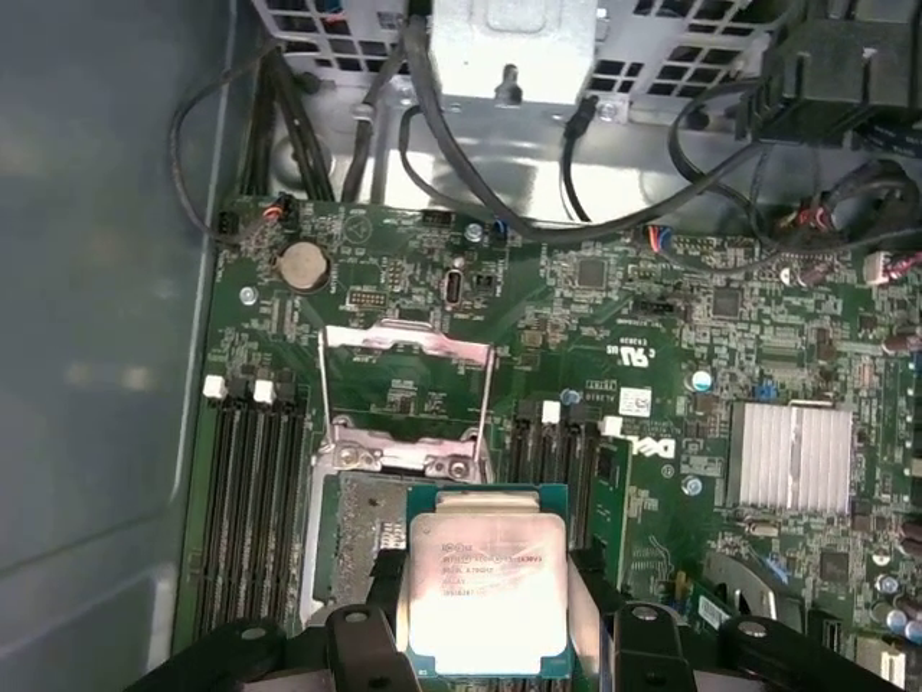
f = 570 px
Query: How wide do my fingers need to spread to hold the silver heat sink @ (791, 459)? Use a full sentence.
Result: The silver heat sink @ (791, 459) has a width of 1.8 inches.
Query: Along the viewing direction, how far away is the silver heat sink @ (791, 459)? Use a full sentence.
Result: The distance between the lens and the silver heat sink @ (791, 459) is 8.9 inches.
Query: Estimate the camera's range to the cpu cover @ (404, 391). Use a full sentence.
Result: The z-distance from the camera to the cpu cover @ (404, 391) is 9.5 inches.
